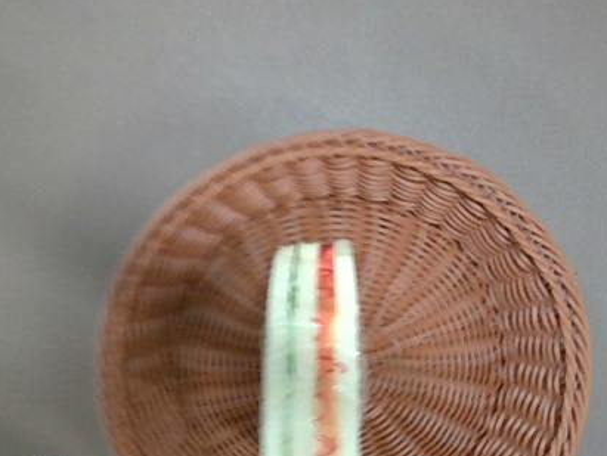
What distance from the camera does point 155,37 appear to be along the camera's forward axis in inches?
14.87

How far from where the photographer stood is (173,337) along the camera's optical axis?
1.216 feet

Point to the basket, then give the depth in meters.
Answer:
(473, 338), 0.372 meters

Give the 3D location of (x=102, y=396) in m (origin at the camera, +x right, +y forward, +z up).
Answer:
(-0.123, 0.339, -0.103)

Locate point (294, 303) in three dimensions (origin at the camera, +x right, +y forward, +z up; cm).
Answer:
(-0.5, 32.1, -4.3)

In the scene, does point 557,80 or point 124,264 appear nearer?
point 124,264

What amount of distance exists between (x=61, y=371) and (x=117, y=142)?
0.164 meters

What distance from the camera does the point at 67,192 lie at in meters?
0.383

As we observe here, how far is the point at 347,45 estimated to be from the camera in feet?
1.239

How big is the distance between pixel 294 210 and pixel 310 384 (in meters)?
0.121

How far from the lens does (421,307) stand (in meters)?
0.374

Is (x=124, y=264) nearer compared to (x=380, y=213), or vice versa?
(x=124, y=264)

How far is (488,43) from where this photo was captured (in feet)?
1.237

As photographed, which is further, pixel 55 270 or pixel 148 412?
pixel 55 270

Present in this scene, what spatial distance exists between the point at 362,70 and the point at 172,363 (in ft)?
0.746

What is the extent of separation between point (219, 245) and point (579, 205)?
0.237m

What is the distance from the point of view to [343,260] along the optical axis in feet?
1.109

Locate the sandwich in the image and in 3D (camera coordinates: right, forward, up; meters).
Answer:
(312, 375), at (0.004, 0.291, -0.077)

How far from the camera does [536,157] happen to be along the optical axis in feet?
1.250
